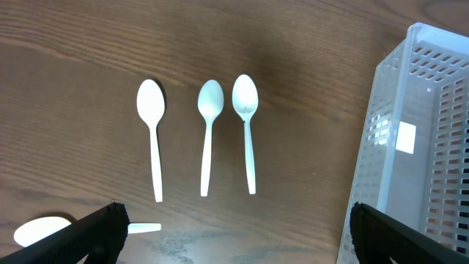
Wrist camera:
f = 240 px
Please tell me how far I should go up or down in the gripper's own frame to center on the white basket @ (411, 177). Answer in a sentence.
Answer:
Go 137 mm down.
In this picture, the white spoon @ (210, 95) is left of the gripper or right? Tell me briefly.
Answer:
left
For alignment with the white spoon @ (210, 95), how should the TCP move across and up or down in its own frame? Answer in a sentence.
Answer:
Move the gripper 37 mm left and 33 mm down.
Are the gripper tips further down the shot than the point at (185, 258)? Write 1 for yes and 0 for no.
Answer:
0.
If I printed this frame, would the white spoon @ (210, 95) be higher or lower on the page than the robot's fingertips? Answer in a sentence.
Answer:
In the frame, the white spoon @ (210, 95) appears higher than the robot's fingertips.
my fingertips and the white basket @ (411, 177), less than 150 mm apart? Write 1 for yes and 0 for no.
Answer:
0
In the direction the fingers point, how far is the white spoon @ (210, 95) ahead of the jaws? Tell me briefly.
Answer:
Around 265 mm forward.
